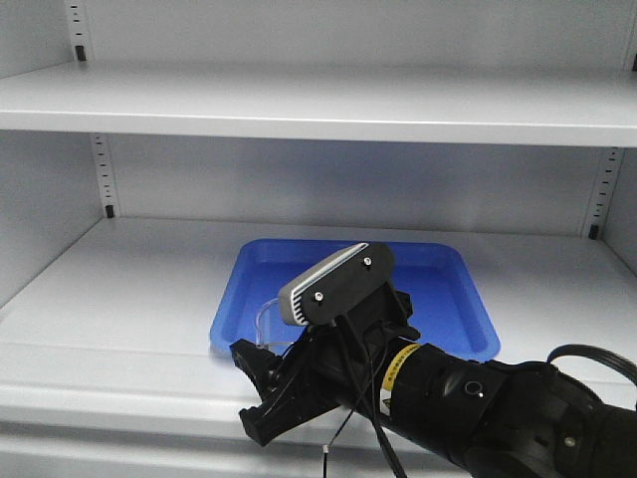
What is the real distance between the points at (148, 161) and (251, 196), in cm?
19.4
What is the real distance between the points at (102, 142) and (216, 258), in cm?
31.3
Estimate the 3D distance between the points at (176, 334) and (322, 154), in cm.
40.1
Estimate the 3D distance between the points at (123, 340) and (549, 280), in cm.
60.4
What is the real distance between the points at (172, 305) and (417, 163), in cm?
46.2
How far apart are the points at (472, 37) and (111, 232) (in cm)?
68.2
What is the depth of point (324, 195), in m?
0.887
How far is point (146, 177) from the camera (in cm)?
89.7
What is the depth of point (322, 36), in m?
0.769
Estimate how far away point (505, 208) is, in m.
0.864
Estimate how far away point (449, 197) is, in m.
0.861
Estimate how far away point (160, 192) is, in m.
0.903
